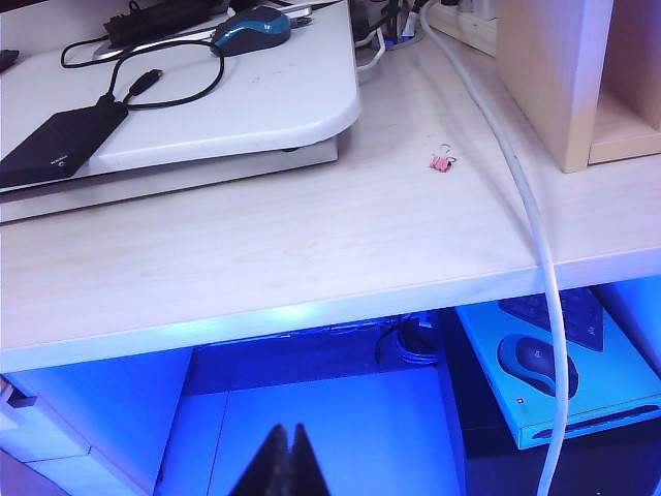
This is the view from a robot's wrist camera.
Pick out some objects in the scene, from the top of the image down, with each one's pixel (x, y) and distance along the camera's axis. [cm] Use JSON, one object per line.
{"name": "blue computer mouse", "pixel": [258, 28], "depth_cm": 51.6}
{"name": "white power strip", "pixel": [478, 32], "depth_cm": 52.8}
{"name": "black cable", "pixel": [149, 79], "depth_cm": 52.6}
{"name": "black external hard drive", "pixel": [59, 147], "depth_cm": 40.7}
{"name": "pink binder clip", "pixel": [441, 163], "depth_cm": 38.6}
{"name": "white cable", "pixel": [541, 245], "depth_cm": 28.9}
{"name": "blue computer mouse", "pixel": [530, 360], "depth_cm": 52.0}
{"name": "blue keyboard mouse box", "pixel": [612, 386], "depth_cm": 48.0}

